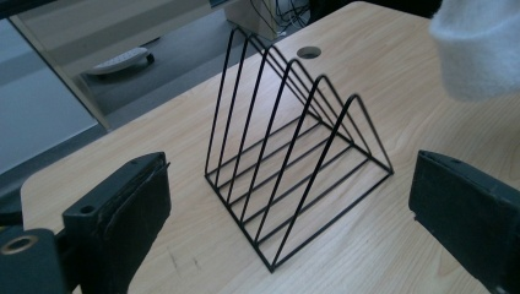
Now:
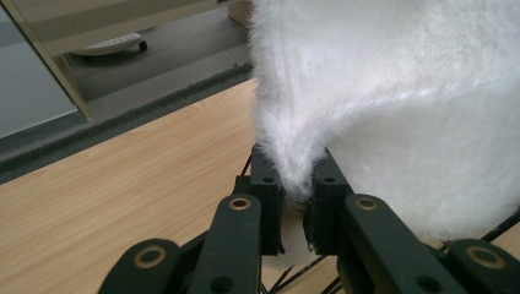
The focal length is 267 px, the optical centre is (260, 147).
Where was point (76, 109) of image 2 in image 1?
[97, 122]
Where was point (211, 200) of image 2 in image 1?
[198, 163]
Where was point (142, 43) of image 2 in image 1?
[149, 56]
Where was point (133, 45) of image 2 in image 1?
[141, 59]
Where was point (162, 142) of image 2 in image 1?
[158, 126]
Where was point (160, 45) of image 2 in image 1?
[165, 56]
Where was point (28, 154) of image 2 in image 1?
hidden
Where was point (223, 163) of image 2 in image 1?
[208, 135]
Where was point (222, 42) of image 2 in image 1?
[222, 44]
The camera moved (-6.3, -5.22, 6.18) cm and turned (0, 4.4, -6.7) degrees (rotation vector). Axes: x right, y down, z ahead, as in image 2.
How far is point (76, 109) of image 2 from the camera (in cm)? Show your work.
Match in image 1: (97, 122)
Lens distortion: small
With the camera's turn undone = (97, 122) rotated by (0, -4.4, 6.7) degrees = (72, 100)
Shift in y = 100 - 109 = -9 px, too small to triangulate
Estimated depth ≈ 120.8 cm
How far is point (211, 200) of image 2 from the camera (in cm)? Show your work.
Match in image 1: (198, 163)
Lens distortion: small
With the camera's turn undone = (198, 163) rotated by (0, -4.4, 6.7) degrees = (175, 155)
Shift in y = 155 - 200 = -45 px
Pixels from centre = 155 - 147 = 8 px
Depth = (focal length · move down - pixels from centre · move ahead) / shift = (267 · (-5.22) - 8 · 6.18) / (-45) = (-1393.74 - 49.44) / (-45) = -1443.18 / (-45) = 32.1 cm
